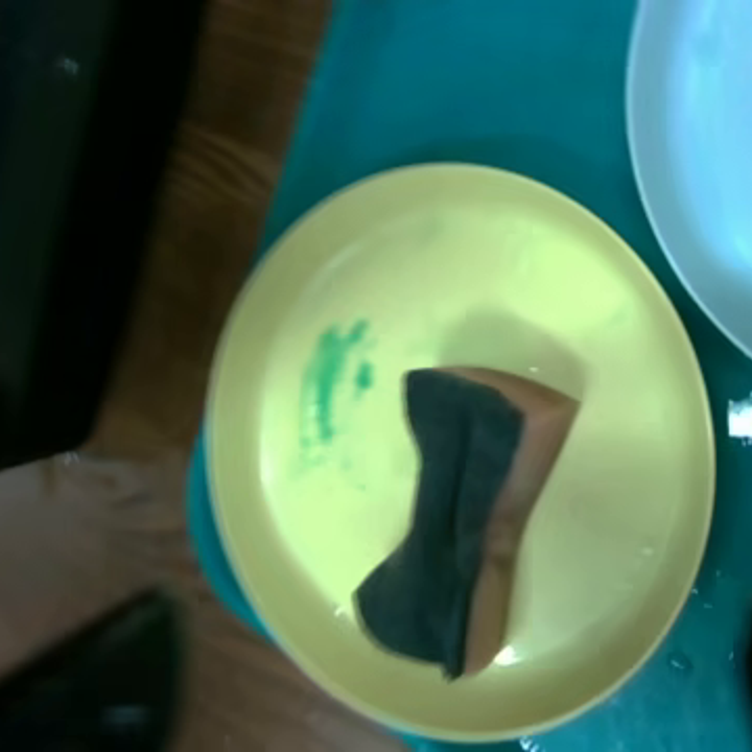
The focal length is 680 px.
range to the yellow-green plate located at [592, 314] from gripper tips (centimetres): 13.8
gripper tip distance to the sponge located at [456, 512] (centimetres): 11.3
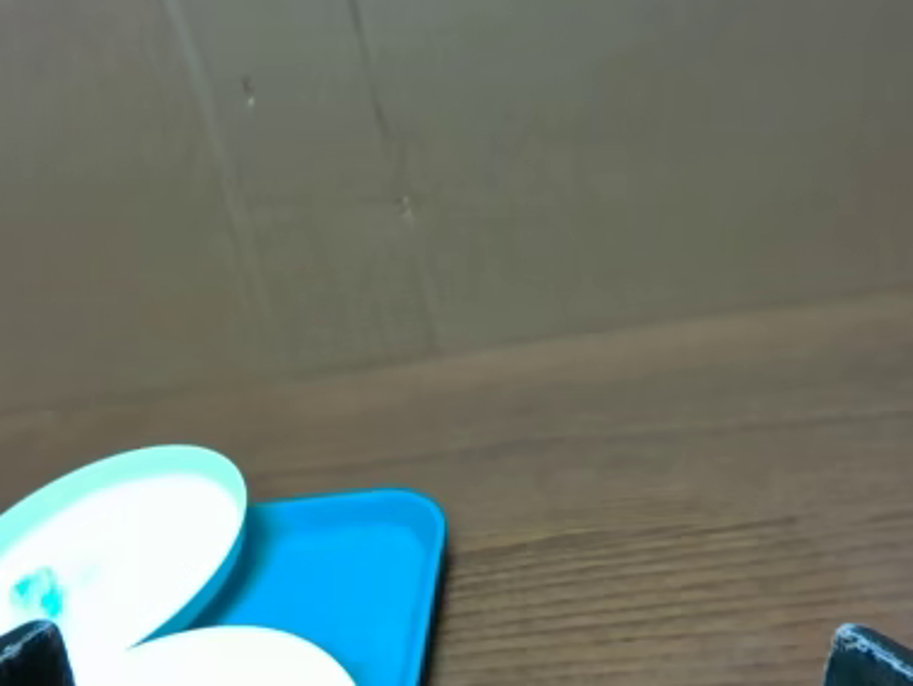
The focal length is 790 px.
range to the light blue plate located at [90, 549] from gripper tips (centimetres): 44.0
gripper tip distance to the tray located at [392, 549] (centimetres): 33.6
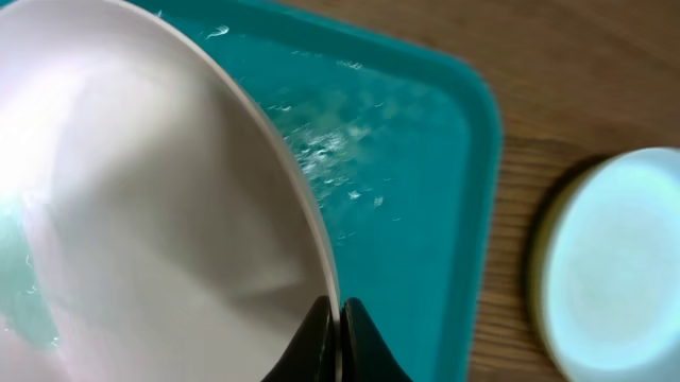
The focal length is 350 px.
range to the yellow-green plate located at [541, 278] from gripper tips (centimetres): 20.6
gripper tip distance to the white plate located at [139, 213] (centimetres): 8.1
